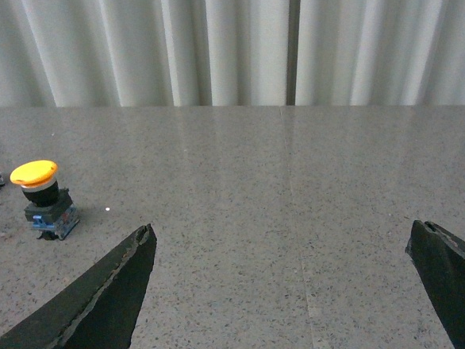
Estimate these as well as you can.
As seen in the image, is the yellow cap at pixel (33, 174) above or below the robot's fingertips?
Above.
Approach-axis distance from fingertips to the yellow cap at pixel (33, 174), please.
About 17.2cm.
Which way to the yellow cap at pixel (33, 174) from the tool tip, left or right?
Left.
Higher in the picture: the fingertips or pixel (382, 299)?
The fingertips.
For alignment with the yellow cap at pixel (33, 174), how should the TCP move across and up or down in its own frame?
Left: 21.0cm, down: 8.8cm.
